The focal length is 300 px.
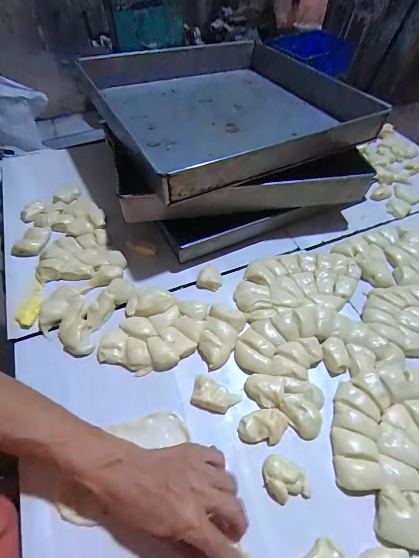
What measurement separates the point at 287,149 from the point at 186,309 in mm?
299

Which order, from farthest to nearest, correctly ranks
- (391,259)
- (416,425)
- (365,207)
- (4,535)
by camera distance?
(365,207) > (391,259) > (416,425) > (4,535)

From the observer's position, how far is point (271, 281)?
492mm

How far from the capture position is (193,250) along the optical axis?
19.94 inches

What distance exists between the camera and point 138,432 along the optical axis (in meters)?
0.356

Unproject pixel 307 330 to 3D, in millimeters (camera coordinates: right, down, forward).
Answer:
(138, 74, 423)

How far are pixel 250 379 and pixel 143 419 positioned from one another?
0.144 metres

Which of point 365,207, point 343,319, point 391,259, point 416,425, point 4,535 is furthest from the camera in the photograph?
point 365,207

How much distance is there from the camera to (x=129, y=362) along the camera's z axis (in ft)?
1.326

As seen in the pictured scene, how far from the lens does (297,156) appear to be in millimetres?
498

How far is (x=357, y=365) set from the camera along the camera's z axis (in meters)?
0.408

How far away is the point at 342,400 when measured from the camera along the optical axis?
1.249 feet

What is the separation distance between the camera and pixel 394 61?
0.724 meters

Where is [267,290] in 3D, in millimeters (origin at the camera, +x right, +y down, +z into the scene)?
(93, 19, 479)

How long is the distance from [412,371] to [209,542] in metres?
0.322

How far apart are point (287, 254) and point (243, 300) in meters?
0.133

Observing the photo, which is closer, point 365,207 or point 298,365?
point 298,365

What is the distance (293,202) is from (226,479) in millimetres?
438

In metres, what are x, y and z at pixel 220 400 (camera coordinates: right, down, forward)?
(0.014, 0.154, 0.378)

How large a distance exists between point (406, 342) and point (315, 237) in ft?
0.782

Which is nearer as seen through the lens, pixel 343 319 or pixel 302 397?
pixel 302 397

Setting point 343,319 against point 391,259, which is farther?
point 391,259

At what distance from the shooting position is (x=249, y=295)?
1.554 feet
